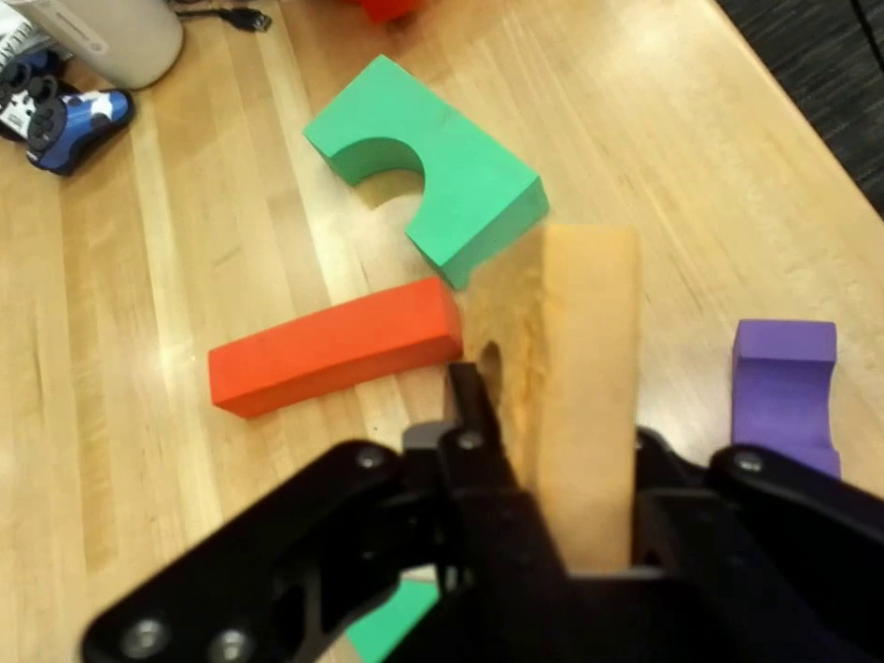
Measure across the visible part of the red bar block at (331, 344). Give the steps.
Physical size ≈ 5.0 cm
Edge pixels: (322, 310), (344, 389)
Apparent size = √((344 - 322)² + (389 - 310)²) = 82 px
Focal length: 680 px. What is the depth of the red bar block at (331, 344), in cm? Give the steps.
Distance from the camera = focal length · physical size / apparent size = 680 · 5.0 / 82 = 41.5 cm
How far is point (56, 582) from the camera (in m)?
0.455
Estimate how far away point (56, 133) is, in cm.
54.4
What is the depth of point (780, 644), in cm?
7.2
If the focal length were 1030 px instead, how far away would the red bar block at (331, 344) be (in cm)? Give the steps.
Distance from the camera = focal length · physical size / apparent size = 1030 · 5.0 / 82 = 62.8 cm
